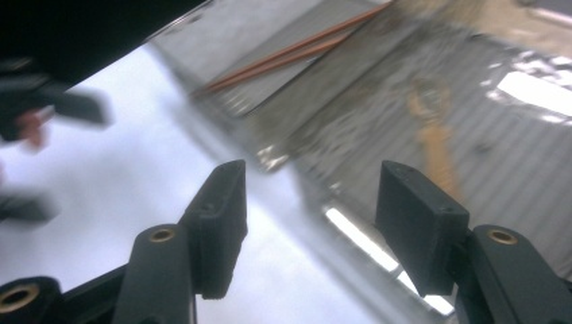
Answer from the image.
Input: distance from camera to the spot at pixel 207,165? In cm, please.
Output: approx. 27.2 centimeters
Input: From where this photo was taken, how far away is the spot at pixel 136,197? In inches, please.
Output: approx. 10.5 inches
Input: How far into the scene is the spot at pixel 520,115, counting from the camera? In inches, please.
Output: approx. 9.4 inches
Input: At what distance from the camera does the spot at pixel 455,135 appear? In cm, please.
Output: approx. 23.8 centimeters
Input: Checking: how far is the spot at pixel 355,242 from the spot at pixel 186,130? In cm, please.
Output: approx. 19.8 centimeters
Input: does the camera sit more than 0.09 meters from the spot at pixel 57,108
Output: yes
